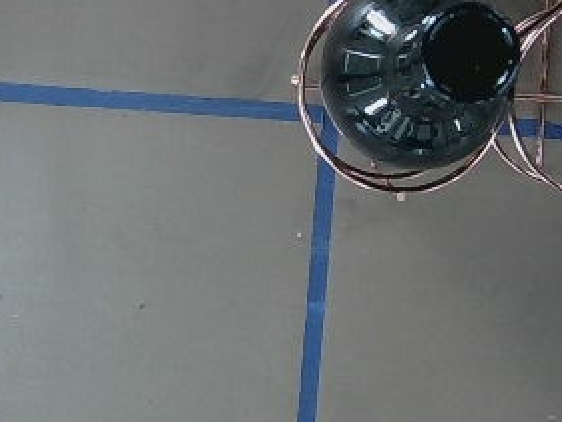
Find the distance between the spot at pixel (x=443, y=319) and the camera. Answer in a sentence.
The camera is 49.8 centimetres from the spot at pixel (x=443, y=319).

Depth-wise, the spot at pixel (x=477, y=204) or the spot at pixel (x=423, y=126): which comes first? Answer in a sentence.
That's the spot at pixel (x=423, y=126).

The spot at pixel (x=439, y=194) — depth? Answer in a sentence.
The camera is 48.8 centimetres from the spot at pixel (x=439, y=194).

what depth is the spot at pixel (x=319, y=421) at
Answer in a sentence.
The camera is 50.8 centimetres from the spot at pixel (x=319, y=421).

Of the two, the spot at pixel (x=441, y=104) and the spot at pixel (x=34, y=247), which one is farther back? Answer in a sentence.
The spot at pixel (x=34, y=247) lies farther out.

